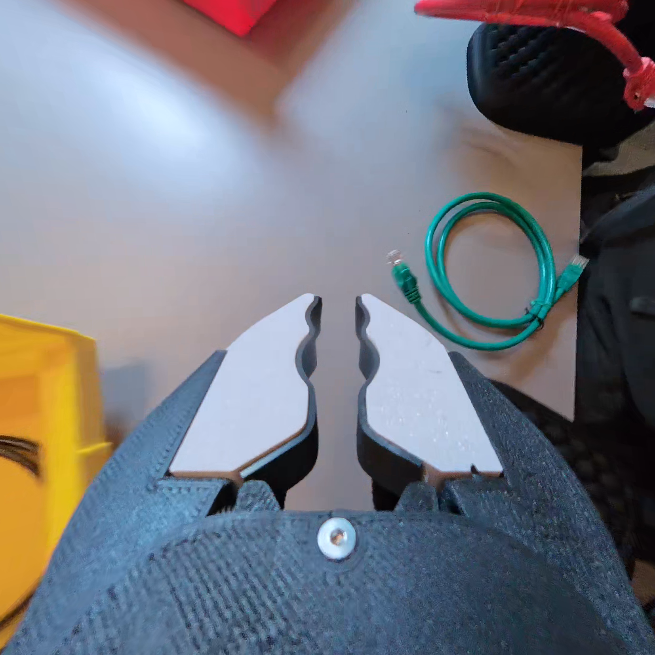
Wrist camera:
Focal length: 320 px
Comparing how far the spot at (210,434) and the spot at (336,19) are from the camera, the nearer is the spot at (210,434).
Comparing the spot at (129,258) with the spot at (475,71), the nearer to the camera is the spot at (129,258).
The picture puts the spot at (528,612) at a depth of 42 millimetres.
In camera coordinates, the spot at (200,258) has a depth of 242 millimetres.
